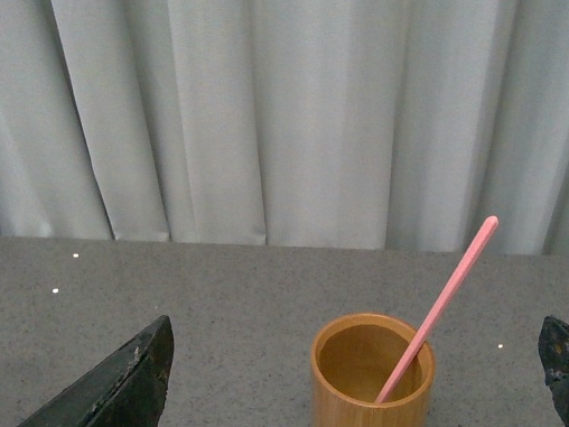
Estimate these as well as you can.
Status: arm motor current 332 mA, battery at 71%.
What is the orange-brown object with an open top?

It's a cup-like container.

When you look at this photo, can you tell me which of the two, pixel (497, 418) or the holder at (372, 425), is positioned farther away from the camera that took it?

Pixel (497, 418).

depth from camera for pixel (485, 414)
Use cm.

38.4 cm.

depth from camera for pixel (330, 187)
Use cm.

58.7 cm.

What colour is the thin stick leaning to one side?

Pink

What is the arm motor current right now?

The arm motor current is 332 mA.

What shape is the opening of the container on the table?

Round

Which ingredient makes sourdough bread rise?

Sourdough starter

